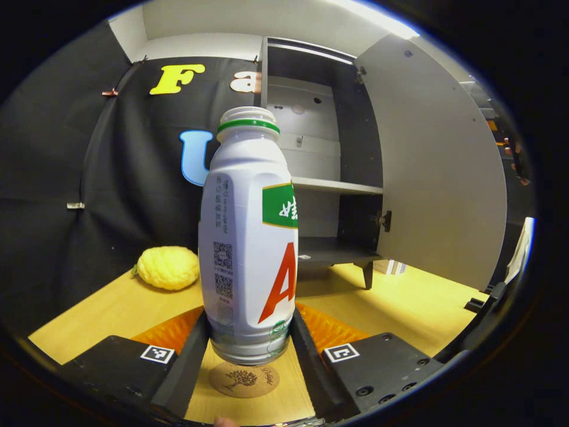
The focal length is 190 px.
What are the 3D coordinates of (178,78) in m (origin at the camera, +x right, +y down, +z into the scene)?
(-0.544, -0.890, 0.680)

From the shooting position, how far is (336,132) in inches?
29.86

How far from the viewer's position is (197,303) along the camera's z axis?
379 mm

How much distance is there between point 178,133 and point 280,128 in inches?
18.66

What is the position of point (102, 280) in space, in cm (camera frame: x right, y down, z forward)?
(-88.9, 39.6, 55.4)

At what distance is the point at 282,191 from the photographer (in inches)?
3.74

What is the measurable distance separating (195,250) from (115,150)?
0.703 m

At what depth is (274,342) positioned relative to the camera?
0.098 meters

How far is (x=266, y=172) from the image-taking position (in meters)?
0.091

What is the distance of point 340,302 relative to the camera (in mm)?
448

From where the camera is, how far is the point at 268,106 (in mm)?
675

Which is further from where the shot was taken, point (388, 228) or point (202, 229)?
point (388, 228)

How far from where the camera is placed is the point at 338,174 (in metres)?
0.761

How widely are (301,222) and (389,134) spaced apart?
465 mm

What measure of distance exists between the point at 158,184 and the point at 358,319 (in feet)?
2.995

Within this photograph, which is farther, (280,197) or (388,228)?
(388,228)

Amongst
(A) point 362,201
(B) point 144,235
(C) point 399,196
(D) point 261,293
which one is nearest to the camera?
(D) point 261,293

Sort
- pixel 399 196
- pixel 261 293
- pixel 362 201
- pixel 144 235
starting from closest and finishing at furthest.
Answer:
pixel 261 293 → pixel 399 196 → pixel 362 201 → pixel 144 235

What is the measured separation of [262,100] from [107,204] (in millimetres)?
826

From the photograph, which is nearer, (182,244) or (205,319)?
(205,319)

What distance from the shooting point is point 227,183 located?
0.292 ft

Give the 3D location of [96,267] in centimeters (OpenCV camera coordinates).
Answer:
(-89.2, 30.5, 53.5)

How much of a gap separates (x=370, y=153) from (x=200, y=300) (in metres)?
0.714
